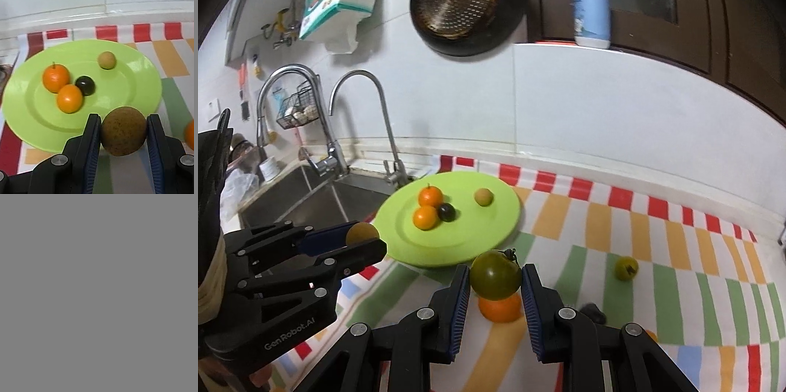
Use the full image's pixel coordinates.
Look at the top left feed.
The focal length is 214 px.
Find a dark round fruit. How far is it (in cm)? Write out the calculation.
Location: (85, 84)
Edges: (79, 76), (92, 94)
Size in the image = √((92 − 79)² + (94 − 76)²) = 22 px
True size ≈ 2.9 cm
Distance from the camera = focal length × true size / size in the image = 214 × 2.9 / 22 = 28.2 cm
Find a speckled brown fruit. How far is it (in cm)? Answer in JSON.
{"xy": [124, 130], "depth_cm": 10.6}
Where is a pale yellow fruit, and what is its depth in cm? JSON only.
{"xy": [107, 59], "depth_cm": 32.0}
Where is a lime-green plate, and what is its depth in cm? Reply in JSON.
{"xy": [135, 86], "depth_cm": 29.2}
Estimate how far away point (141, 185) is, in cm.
18.9
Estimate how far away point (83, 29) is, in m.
0.399
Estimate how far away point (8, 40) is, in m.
0.386
